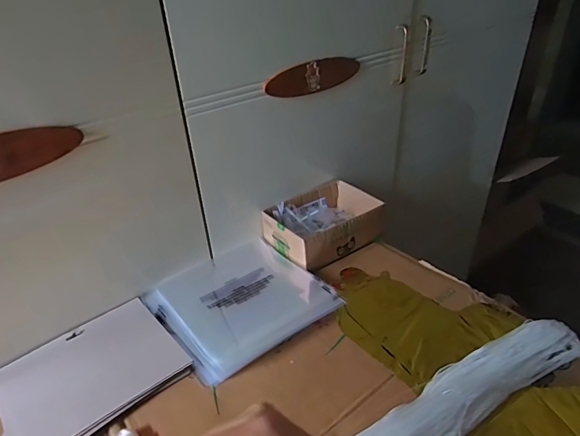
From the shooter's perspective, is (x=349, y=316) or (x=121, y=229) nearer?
(x=349, y=316)

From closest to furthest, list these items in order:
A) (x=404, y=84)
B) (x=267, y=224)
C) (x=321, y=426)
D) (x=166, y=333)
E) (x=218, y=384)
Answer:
(x=321, y=426)
(x=218, y=384)
(x=166, y=333)
(x=267, y=224)
(x=404, y=84)

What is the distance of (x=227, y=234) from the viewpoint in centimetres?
74.2

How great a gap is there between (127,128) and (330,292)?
41.8 centimetres

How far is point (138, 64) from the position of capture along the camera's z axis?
679mm

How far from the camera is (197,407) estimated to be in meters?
0.491

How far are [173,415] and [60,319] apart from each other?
0.264 m

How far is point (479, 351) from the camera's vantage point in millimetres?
529

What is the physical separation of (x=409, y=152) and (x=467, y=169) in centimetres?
19.5

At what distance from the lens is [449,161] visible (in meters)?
1.283

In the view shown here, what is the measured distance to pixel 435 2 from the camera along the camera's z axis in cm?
105.4

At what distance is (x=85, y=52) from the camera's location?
65.6 cm

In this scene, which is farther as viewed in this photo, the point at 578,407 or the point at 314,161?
the point at 314,161

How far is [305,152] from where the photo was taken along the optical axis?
0.845 meters

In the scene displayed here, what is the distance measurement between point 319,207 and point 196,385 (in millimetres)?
410

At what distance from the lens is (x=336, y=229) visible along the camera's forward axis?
0.691m

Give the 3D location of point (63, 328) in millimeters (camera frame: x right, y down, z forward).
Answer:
(-338, 167, 623)

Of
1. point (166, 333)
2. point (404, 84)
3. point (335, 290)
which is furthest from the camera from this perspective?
point (404, 84)

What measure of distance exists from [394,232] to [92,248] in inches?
37.57

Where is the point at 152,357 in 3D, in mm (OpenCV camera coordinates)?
(-182, 187, 551)

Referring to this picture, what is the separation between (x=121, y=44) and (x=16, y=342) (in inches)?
18.21

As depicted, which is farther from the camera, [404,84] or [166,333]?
[404,84]

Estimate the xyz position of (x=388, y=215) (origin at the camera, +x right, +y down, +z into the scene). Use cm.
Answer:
(31.6, -0.5, 133.5)
